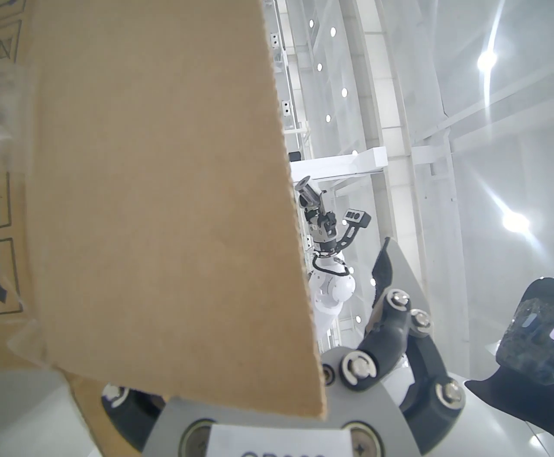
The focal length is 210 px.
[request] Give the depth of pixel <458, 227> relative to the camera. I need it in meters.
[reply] 4.17m
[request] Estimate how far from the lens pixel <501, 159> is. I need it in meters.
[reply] 3.36m
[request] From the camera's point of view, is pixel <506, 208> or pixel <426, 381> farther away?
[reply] pixel <506, 208>
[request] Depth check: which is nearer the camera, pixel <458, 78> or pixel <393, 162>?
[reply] pixel <458, 78>
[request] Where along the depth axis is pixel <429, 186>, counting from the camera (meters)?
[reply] 4.58m
